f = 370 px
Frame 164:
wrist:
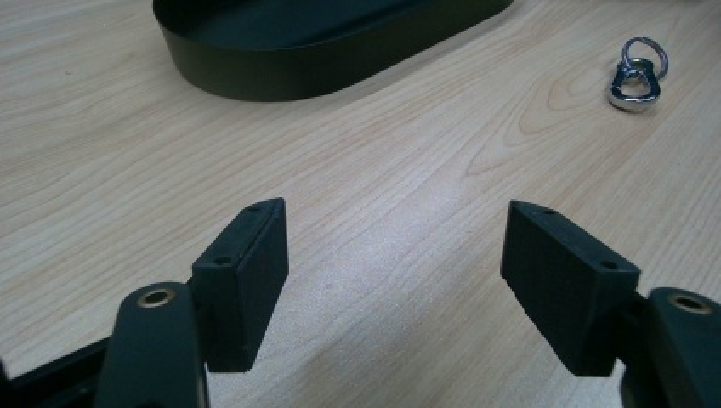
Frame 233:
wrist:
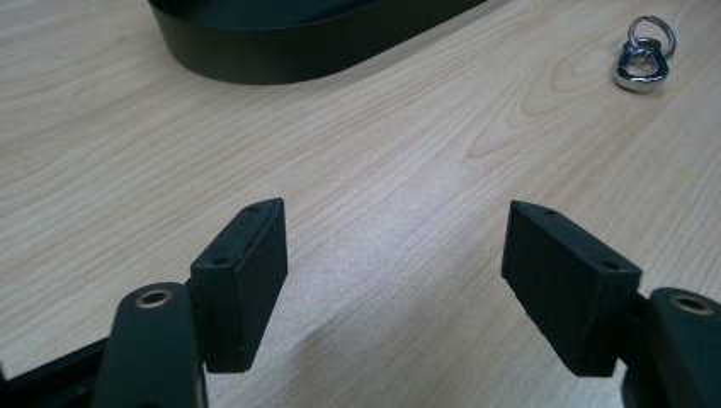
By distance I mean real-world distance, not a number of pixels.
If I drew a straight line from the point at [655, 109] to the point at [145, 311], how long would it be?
9.3 inches
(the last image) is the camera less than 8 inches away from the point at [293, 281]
yes
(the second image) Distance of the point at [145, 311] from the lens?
2.4 inches
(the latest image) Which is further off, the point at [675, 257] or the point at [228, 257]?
the point at [675, 257]
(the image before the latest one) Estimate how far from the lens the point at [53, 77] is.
9.1 inches
